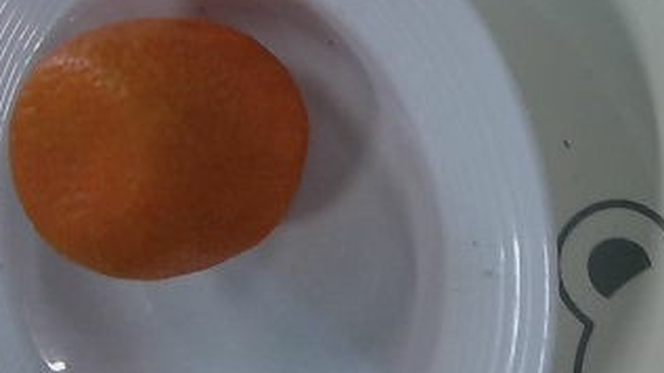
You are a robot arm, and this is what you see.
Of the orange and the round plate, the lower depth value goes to the orange.
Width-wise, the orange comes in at seventy-seven millimetres.
